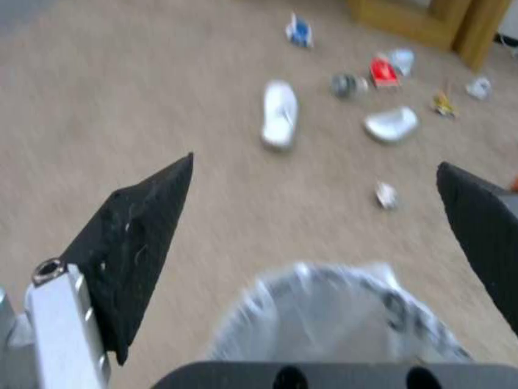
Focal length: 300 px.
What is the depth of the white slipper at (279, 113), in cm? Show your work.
True size: about 9.9 cm
Edge pixels: (264, 113), (297, 115)
Size in pixels = sqrt((297 - 264)^2 + (115 - 113)^2) = 33 px
Distance from the camera = focal length * true size / size in pixels = 300 * 9.9 / 33 = 90.0 cm
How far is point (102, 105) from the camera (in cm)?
75.4
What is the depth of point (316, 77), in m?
1.13
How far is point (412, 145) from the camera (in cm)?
100.0
